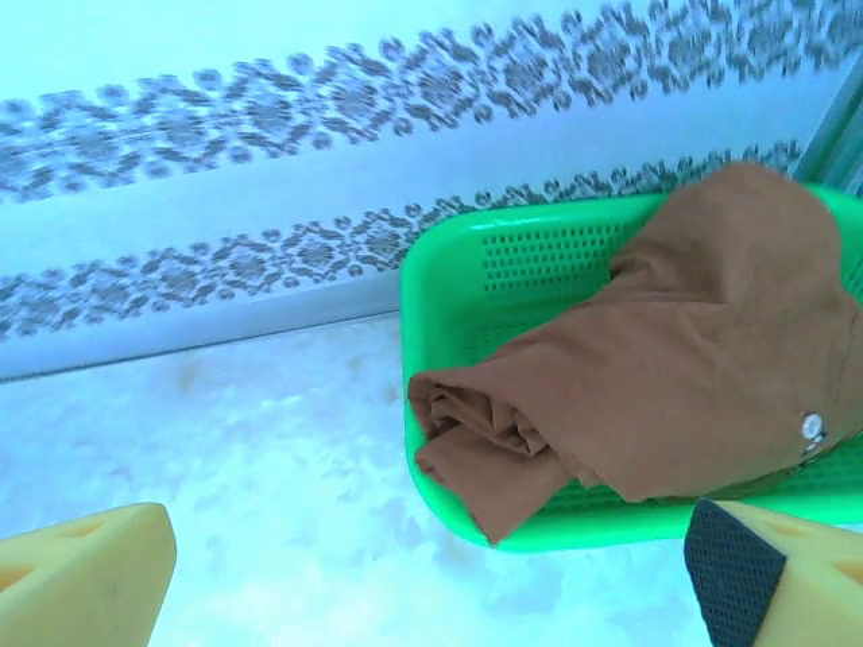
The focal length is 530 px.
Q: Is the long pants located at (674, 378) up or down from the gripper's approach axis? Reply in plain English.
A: In the gripper frame, the vertical direction toward the long pants located at (674, 378) is down.
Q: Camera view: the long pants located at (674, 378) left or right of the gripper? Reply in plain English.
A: Measured against the claw, the long pants located at (674, 378) lies right.
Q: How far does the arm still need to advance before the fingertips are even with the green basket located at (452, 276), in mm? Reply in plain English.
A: Looking down the gripper's axis, the fingertips are behind the green basket located at (452, 276) by 350 millimetres.
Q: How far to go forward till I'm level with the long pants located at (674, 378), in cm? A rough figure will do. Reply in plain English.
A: Depth-wise, along the approach, the long pants located at (674, 378) lies in front of the fingers by 17 centimetres.
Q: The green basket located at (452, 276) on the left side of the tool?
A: No
